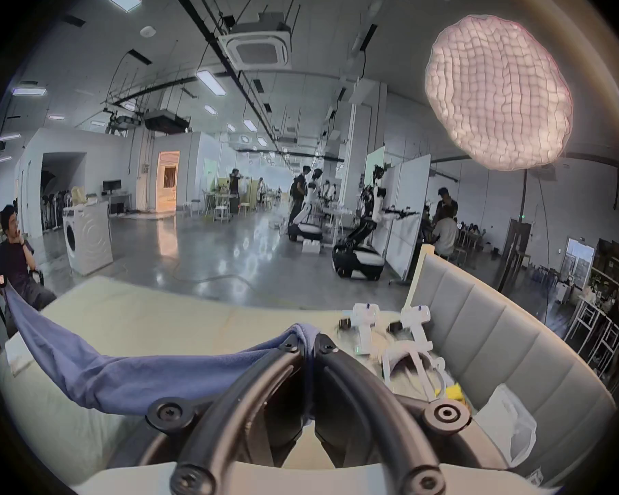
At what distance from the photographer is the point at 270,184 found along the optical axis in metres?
6.692

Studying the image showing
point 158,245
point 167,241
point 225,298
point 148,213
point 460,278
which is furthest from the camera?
point 148,213

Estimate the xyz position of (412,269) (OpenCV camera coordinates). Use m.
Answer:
(1.403, 0.293, 2.406)

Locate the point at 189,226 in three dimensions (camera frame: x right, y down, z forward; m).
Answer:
(-2.933, -0.525, 4.182)

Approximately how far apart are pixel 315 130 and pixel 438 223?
19.928 feet

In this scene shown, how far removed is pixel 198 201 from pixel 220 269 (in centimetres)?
461.6

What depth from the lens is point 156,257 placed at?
230.9cm

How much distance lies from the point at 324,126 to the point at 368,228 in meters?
5.916

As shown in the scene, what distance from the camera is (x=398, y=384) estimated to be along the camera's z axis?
490 mm

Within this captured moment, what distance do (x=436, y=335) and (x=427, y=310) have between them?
123 mm

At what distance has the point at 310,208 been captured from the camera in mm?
3779

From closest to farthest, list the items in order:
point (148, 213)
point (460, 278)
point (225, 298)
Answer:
point (460, 278), point (225, 298), point (148, 213)

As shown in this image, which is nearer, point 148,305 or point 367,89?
point 148,305

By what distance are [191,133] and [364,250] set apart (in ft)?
22.624

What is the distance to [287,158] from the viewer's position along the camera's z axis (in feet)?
21.590

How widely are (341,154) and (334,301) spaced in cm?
613.7

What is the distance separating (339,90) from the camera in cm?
479.6

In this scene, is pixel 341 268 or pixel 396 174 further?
pixel 396 174

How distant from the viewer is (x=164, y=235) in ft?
10.987

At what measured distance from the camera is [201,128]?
5675 millimetres

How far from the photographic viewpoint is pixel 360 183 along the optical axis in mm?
5365

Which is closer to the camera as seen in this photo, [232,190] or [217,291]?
[217,291]

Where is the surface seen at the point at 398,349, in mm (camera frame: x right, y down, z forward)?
(310, 353, 570)
